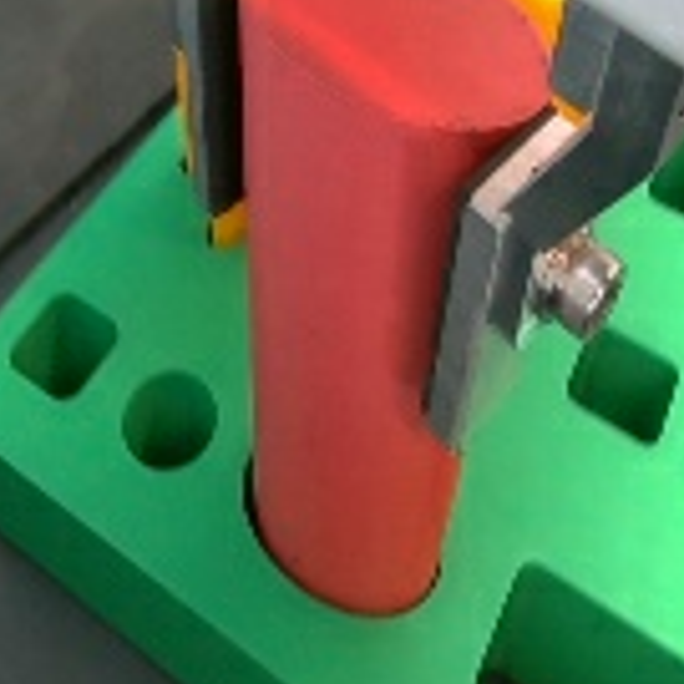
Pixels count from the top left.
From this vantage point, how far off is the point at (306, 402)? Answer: 6.2 in.
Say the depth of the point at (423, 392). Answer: 6.0 in.
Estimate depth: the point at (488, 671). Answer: 9.4 in.
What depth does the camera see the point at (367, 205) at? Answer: 5.0 in.
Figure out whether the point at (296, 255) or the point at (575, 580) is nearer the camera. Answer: The point at (296, 255).
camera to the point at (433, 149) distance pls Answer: 4.7 in.
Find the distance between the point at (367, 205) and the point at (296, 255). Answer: 0.7 in.
